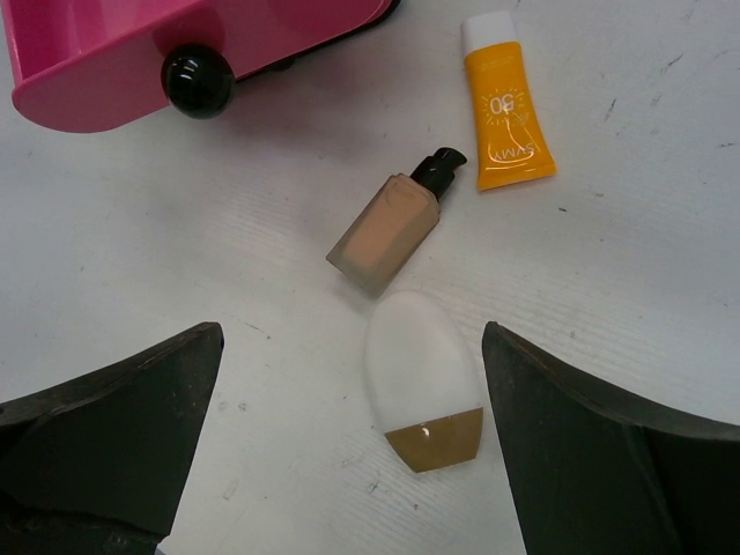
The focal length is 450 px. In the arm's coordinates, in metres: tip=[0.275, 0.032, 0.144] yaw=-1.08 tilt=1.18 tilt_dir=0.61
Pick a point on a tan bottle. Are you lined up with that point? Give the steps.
Tan bottle: at (401, 214)
Where the gripper would land, going straight down: (413, 365)
Gap right in the picture ≈ -0.003 m
Gap up in the picture ≈ 0.086 m
Picture right, in the arm's axes = (cos(yaw), sin(yaw)) = (cos(-1.08), sin(-1.08)) = (0.471, -0.882)
Picture up, in the arm's axes = (-sin(yaw), cos(yaw)) = (0.882, 0.471)
Move = gap right × picture right + gap up × picture up = -0.003 × (0.471, -0.882) + 0.086 × (0.882, 0.471) = (0.074, 0.043) m
Target = tip + move = (0.275, 0.032) + (0.074, 0.043) = (0.349, 0.075) m
Length of the move = √(0.074² + 0.043²) = 0.086 m
Lined up (within 0.02 m)? 0.086 ≥ 0.02, so no
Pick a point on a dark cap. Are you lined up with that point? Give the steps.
Dark cap: at (435, 172)
Where the gripper would land, going straight down: (413, 365)
Gap right in the picture ≈ 0.016 m
Gap up in the picture ≈ 0.111 m
Picture right, in the arm's axes = (cos(yaw), sin(yaw)) = (cos(-1.08), sin(-1.08)) = (0.471, -0.882)
Picture up, in the arm's axes = (-sin(yaw), cos(yaw)) = (0.882, 0.471)
Move = gap right × picture right + gap up × picture up = 0.016 × (0.471, -0.882) + 0.111 × (0.882, 0.471) = (0.105, 0.038) m
Target = tip + move = (0.275, 0.032) + (0.105, 0.038) = (0.380, 0.070) m
Length of the move = √(0.105² + 0.038²) = 0.112 m
Lined up (within 0.02 m)? 0.112 ≥ 0.02, so no
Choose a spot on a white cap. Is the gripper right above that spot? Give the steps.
White cap: at (487, 29)
Where the gripper would land, going straight down: (413, 365)
Gap right in the picture ≈ 0.053 m
Gap up in the picture ≈ 0.210 m
Picture right, in the arm's axes = (cos(yaw), sin(yaw)) = (cos(-1.08), sin(-1.08)) = (0.471, -0.882)
Picture up, in the arm's axes = (-sin(yaw), cos(yaw)) = (0.882, 0.471)
Move = gap right × picture right + gap up × picture up = 0.053 × (0.471, -0.882) + 0.210 × (0.882, 0.471) = (0.210, 0.052) m
Target = tip + move = (0.275, 0.032) + (0.210, 0.052) = (0.485, 0.084) m
Length of the move = √(0.210² + 0.052²) = 0.216 m
Lined up (within 0.02 m)? 0.216 ≥ 0.02, so no
